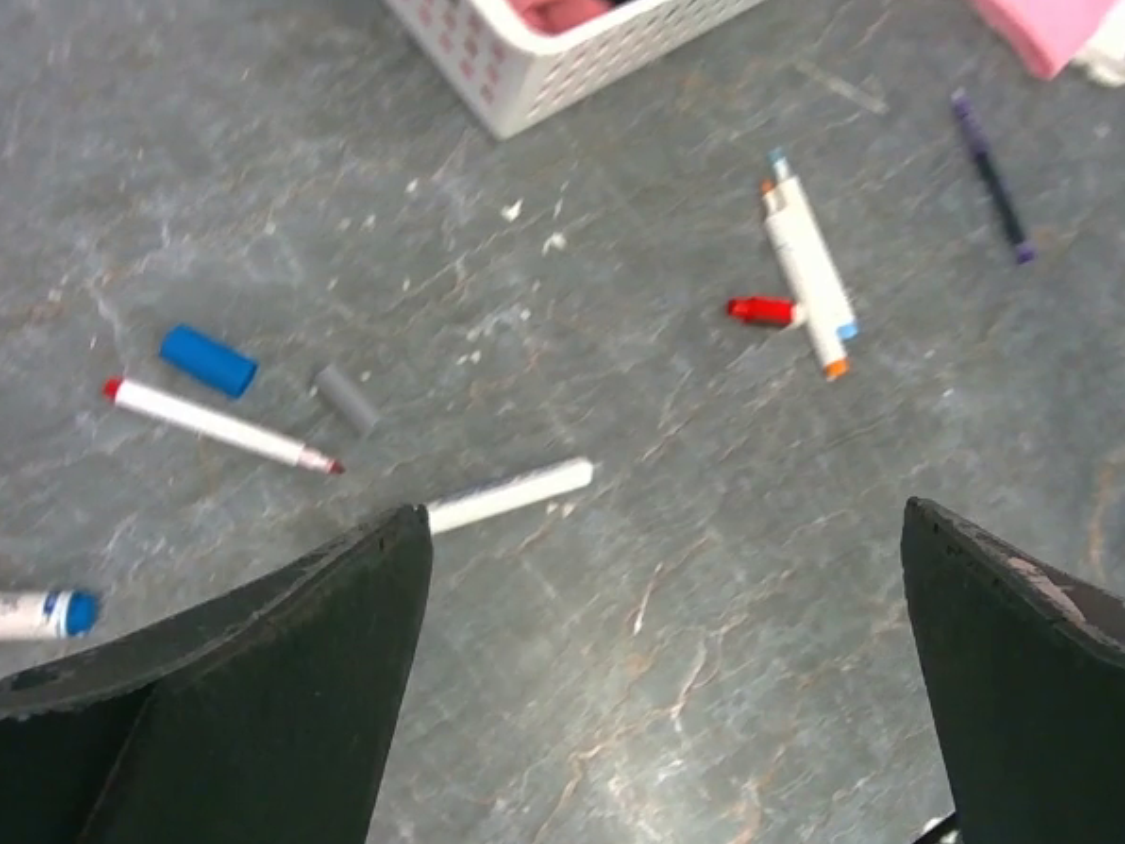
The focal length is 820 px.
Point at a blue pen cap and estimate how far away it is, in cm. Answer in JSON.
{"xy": [191, 350], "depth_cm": 30.4}
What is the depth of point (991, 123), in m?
0.539
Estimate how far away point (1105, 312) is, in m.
0.538
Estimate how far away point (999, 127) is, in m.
0.542
